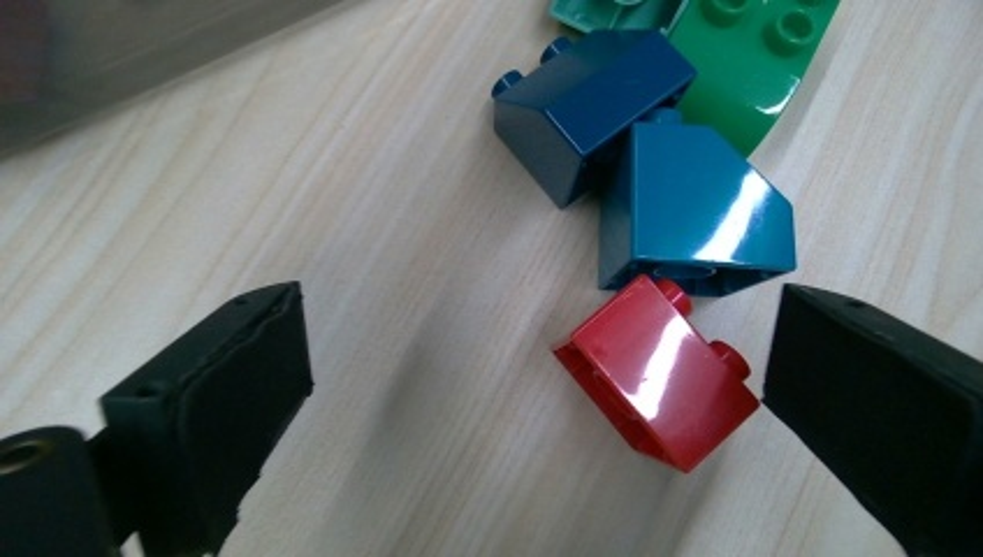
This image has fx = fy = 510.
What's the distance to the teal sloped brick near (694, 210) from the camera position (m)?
0.098 m
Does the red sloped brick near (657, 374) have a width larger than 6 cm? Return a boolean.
false
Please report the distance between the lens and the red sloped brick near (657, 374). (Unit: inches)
3.6 in
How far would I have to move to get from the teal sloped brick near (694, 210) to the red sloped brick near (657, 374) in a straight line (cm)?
3.3 cm
